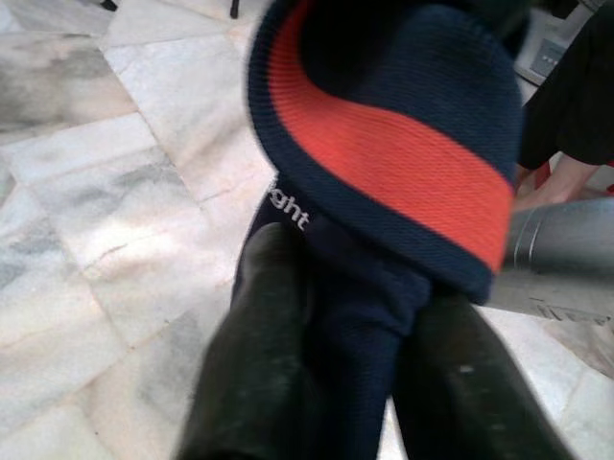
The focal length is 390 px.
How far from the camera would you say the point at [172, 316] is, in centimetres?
78.7cm.
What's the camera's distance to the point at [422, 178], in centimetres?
6.3cm.
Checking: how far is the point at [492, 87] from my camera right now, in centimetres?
6.6cm.
